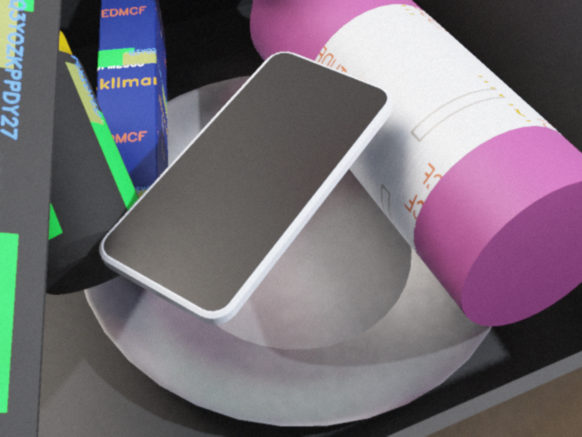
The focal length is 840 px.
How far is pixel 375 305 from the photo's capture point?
0.473 m

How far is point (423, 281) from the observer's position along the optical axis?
0.481m

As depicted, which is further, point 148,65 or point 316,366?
point 148,65

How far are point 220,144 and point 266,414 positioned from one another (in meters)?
0.135

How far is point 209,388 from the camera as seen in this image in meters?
0.420

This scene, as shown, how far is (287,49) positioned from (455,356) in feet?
0.629

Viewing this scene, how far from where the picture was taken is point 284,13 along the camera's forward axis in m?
0.479

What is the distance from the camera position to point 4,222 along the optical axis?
0.315 m

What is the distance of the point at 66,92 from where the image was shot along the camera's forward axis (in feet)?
1.250

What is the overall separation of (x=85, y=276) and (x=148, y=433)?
0.313 feet

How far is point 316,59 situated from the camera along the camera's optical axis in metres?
0.451

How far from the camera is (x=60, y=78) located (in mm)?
383

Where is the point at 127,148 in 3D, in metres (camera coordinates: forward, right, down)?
(0.444, -0.086, -0.037)

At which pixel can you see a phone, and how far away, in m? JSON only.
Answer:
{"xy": [245, 186], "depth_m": 0.362}

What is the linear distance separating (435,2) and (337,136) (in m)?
0.242

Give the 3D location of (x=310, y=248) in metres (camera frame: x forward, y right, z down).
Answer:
(0.494, 0.012, 0.017)

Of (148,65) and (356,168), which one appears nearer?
(356,168)
